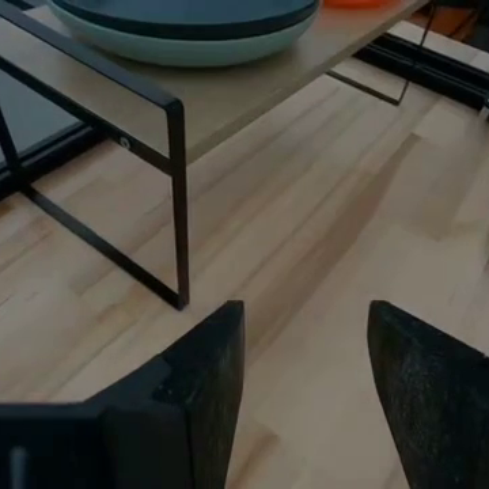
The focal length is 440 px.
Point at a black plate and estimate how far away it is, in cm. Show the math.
Position in the image: (260, 21)
Opposite edges: (84, 20), (304, 20)
Apparent size = 304 - 84 = 220 px
True size ≈ 13.0 cm
Distance = focal length × true size / apparent size = 440 × 13.0 / 220 = 26.0 cm
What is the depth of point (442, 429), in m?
0.071
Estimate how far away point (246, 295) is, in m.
0.362
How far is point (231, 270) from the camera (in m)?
0.375
